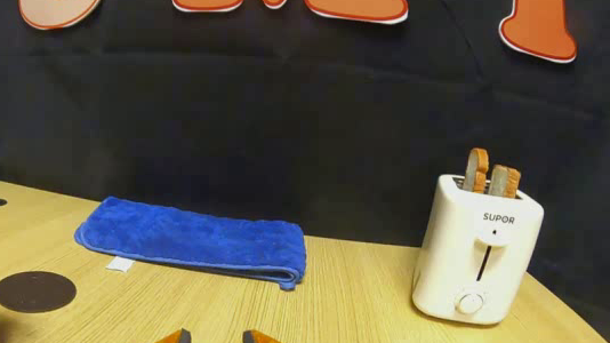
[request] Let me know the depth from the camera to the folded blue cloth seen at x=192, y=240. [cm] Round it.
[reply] roughly 50 centimetres
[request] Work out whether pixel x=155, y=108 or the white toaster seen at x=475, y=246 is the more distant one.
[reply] pixel x=155, y=108
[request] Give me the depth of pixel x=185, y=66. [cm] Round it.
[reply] roughly 55 centimetres
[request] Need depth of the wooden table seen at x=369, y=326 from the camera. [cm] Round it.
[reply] roughly 37 centimetres
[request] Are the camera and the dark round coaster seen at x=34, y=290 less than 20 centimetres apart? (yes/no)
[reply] no
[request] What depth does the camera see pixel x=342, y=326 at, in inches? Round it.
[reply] roughly 14 inches
